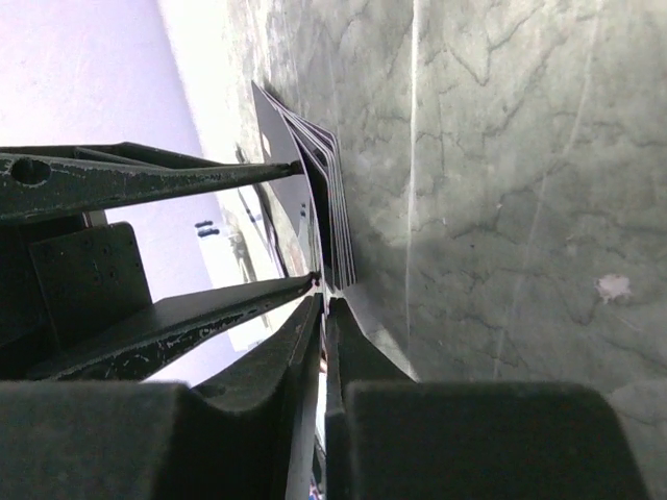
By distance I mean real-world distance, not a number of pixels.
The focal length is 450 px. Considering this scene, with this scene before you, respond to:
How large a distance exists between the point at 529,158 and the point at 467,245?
0.082 ft

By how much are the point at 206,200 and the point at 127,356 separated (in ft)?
2.09

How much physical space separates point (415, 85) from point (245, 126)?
206mm

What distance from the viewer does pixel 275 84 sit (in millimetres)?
178

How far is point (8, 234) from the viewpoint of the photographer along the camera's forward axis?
15.0cm

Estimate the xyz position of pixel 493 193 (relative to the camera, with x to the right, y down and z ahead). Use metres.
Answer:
(0.026, -0.009, 0.073)

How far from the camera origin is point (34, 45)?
0.65 metres

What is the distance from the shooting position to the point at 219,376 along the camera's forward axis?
0.08 metres

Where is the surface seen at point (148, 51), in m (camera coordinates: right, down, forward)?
(-0.283, -0.304, 0.691)

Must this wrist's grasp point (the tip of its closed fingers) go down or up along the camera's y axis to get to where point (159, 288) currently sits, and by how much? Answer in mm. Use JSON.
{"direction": "down", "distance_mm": 46}

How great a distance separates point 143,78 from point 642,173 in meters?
0.77

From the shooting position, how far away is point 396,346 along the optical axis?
13.9 cm

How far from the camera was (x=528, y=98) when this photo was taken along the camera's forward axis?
0.06 meters

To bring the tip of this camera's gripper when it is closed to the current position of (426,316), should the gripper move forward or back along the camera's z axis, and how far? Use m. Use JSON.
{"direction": "back", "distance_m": 0.038}

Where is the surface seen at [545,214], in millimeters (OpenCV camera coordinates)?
(30, -5, 63)

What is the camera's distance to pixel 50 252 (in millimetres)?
162

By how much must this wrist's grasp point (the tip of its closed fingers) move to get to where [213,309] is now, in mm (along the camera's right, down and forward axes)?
(-40, 3, 12)

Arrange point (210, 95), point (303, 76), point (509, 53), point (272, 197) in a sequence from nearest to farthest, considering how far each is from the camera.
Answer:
point (509, 53)
point (303, 76)
point (272, 197)
point (210, 95)

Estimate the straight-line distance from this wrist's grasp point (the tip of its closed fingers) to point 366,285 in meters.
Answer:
0.01

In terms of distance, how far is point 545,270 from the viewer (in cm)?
6.7

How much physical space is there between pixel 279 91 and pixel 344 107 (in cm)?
6.6

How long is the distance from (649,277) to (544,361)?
2.7 centimetres

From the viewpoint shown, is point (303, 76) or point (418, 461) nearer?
point (418, 461)

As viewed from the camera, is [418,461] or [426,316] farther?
[426,316]

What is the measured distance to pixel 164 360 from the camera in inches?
6.04

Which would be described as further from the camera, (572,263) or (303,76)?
(303,76)

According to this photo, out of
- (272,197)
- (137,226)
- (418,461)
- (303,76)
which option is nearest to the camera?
(418,461)
